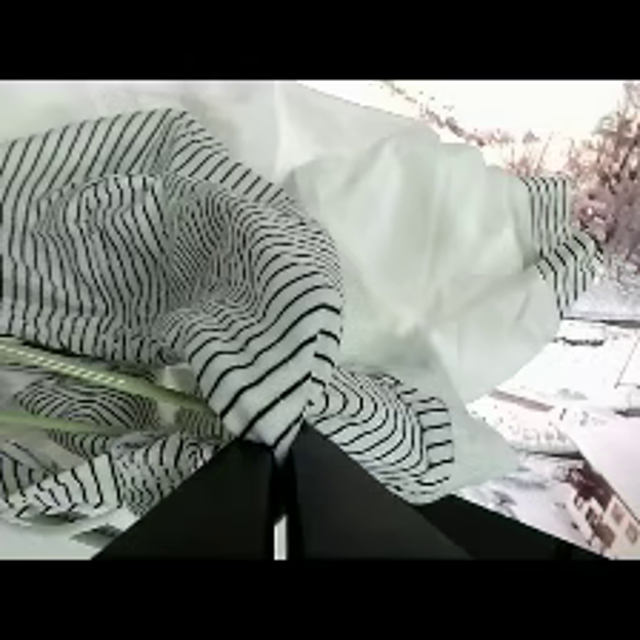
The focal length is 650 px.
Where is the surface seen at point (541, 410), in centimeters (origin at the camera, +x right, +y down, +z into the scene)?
(15.3, 3.2, 38.0)

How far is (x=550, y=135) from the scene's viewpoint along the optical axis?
1.155ft

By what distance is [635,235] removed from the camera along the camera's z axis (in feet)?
1.19

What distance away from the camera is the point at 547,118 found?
35.0cm

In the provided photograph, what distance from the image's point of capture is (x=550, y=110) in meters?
0.35

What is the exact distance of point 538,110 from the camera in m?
0.35

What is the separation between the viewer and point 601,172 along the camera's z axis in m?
0.36

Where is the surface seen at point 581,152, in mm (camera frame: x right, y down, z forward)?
(164, -109, 355)

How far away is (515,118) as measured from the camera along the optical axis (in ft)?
1.15

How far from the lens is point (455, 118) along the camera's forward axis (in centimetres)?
34.7

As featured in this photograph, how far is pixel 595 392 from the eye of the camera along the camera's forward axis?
1.245 feet
